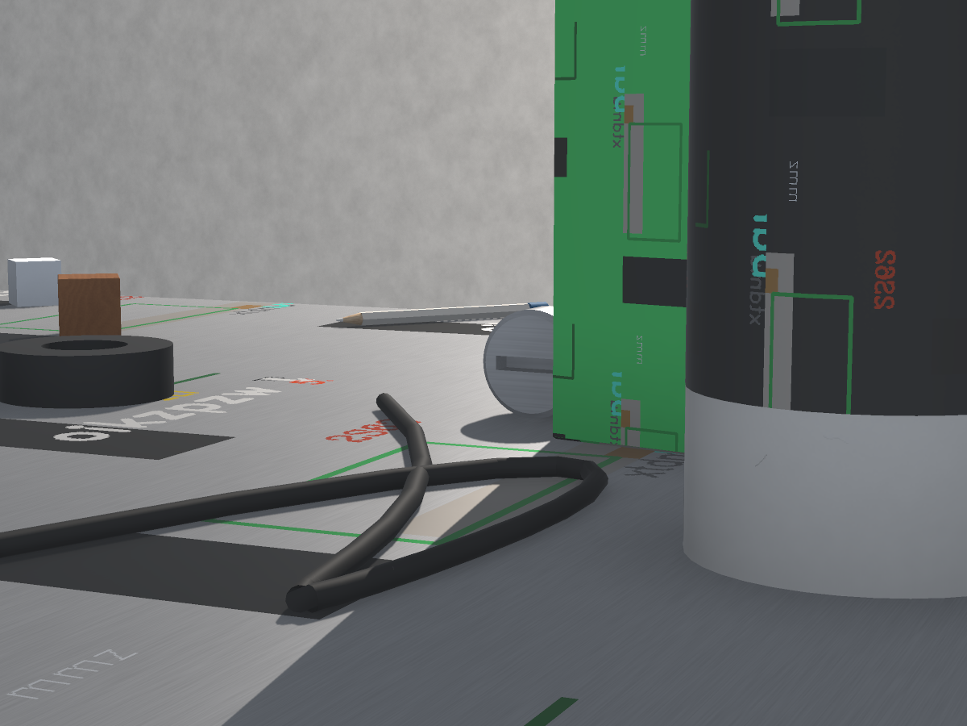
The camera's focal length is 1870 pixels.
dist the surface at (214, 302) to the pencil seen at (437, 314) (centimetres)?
It comes to 16.5 cm.
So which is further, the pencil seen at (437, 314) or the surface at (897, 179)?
The pencil seen at (437, 314) lies farther out.
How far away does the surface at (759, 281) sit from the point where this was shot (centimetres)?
I'd estimate 40.8 cm.
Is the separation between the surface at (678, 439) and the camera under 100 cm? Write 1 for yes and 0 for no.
1
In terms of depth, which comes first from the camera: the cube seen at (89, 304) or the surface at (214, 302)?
The cube seen at (89, 304), it seems.
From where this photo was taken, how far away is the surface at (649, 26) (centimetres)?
Maybe 56.9 cm.
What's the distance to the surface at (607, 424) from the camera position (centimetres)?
About 59.3 cm from the camera.
